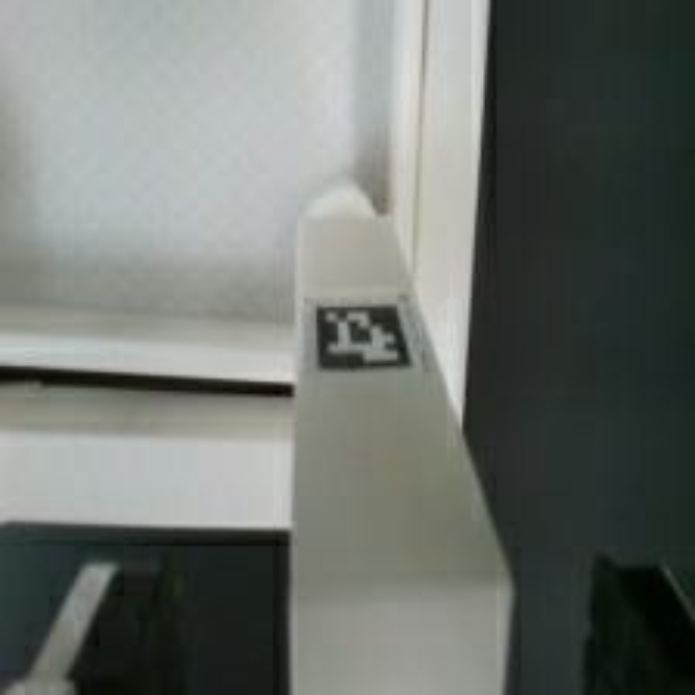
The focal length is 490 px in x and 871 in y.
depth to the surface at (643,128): 20.9 centimeters
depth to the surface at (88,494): 18.4 centimeters
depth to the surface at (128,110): 19.1 centimeters
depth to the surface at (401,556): 7.4 centimeters
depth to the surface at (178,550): 22.2 centimeters
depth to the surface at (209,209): 19.9 centimeters
